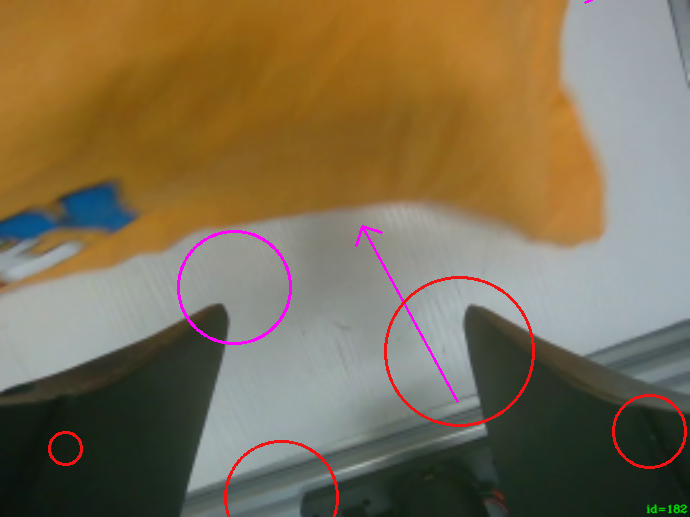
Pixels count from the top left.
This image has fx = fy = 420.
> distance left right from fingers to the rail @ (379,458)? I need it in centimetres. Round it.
That's 3 cm right.
